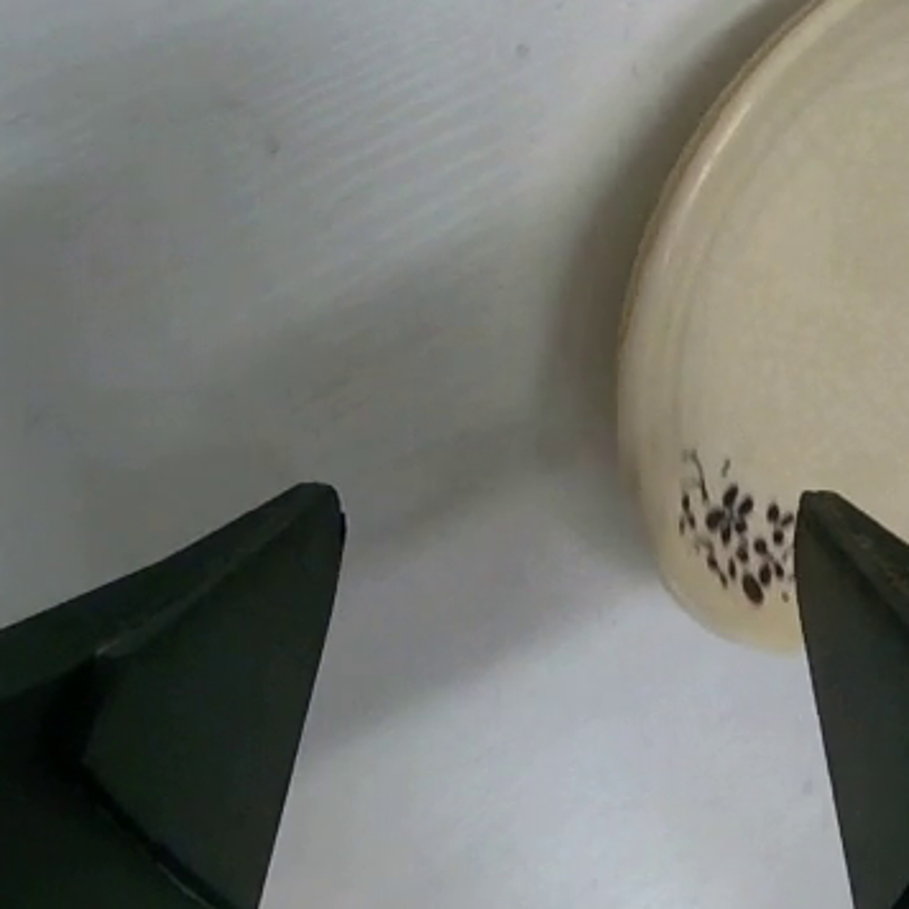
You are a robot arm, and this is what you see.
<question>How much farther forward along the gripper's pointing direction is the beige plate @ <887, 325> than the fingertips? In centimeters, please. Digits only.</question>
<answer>7.5</answer>
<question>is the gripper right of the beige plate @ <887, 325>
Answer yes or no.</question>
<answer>no</answer>
